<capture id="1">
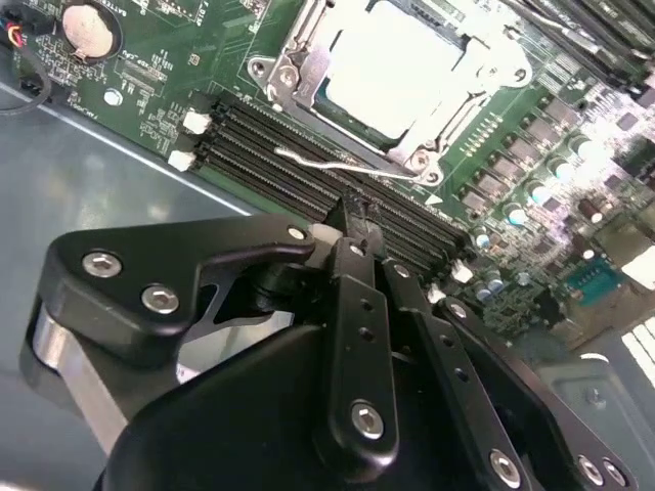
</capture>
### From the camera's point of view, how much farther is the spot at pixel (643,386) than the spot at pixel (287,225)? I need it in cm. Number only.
6.8

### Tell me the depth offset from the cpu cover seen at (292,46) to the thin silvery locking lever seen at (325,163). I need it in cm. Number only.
3.2

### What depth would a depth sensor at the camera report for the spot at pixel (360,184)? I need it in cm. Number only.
19.6

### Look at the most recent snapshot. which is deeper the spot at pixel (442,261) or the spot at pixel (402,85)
spot at pixel (442,261)

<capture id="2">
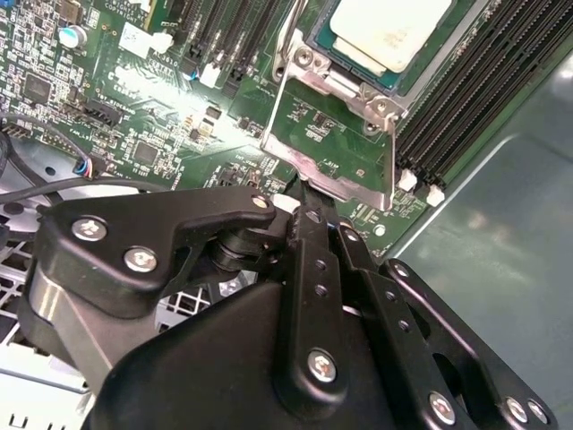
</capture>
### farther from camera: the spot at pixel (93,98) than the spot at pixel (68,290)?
Yes

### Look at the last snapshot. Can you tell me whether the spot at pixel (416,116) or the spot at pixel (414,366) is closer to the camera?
spot at pixel (414,366)

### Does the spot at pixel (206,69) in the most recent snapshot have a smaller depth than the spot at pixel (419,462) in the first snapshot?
No

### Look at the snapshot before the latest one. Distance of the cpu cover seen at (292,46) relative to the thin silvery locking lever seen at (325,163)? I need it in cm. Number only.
5.3

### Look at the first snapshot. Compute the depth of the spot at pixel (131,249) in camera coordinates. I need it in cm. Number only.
7.7

